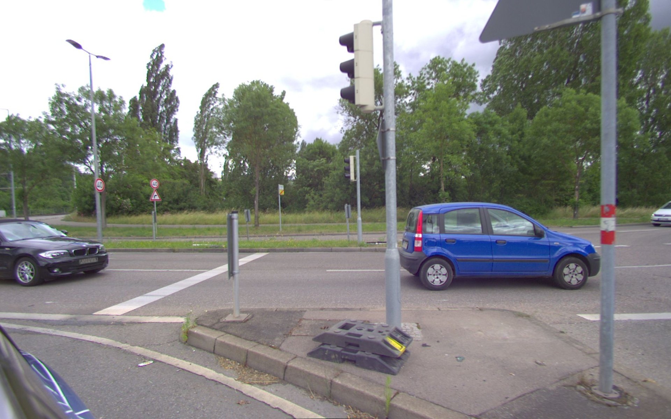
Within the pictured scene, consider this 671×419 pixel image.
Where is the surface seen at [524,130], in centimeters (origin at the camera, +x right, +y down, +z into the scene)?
(1541, -601, 2773)

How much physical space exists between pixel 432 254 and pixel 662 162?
5401 centimetres

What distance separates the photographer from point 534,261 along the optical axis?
5980 mm

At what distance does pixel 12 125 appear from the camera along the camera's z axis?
2815cm

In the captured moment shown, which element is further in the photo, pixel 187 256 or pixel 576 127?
pixel 576 127

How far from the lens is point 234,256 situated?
1174 cm

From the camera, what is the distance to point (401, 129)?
3.53m

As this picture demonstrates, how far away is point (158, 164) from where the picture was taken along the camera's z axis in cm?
2655

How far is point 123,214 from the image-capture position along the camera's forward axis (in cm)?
3790

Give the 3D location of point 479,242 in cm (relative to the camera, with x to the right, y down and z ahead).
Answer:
(255, 56, 597)

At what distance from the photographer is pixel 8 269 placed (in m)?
7.36

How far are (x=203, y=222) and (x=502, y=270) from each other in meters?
28.7

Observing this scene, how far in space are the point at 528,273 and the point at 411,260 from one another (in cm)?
199

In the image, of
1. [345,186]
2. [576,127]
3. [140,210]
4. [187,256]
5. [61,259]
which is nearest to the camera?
[61,259]

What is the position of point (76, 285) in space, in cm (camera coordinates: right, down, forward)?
(-531, 156, 729)

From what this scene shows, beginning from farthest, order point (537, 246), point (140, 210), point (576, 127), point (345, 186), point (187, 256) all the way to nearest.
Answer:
point (140, 210) > point (345, 186) > point (576, 127) > point (187, 256) > point (537, 246)

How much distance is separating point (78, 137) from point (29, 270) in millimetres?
18731

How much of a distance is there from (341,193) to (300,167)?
533 inches

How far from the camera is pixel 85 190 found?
38673 mm

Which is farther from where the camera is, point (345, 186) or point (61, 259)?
point (345, 186)

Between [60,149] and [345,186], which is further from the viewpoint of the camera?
[345,186]

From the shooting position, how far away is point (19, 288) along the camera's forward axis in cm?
718

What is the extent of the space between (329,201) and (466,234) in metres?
28.3
